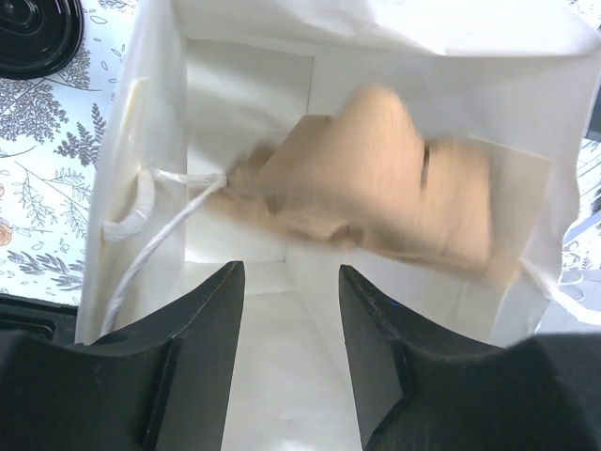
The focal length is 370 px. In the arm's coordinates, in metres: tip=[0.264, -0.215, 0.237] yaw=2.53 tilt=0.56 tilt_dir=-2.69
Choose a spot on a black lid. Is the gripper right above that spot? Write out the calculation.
Black lid: at (40, 30)
Spot straight below the gripper: (224, 162)
Error right in the picture ≈ -0.122 m
Error up in the picture ≈ 0.105 m
Picture right, in the arm's axes = (cos(yaw), sin(yaw)) = (cos(2.53), sin(2.53)) = (-0.819, 0.574)
Picture up, in the arm's axes = (-sin(yaw), cos(yaw)) = (-0.574, -0.819)
Move = error right × picture right + error up × picture up = -0.122 × (-0.819, 0.574) + 0.105 × (-0.574, -0.819) = (0.040, -0.156) m
New position = tip + move = (0.264, -0.215) + (0.040, -0.156) = (0.304, -0.371) m
Distance to move = √(0.040² + (-0.156)²) = 0.161 m
Lined up (within 0.02 m)? 0.161 ≥ 0.02, so no
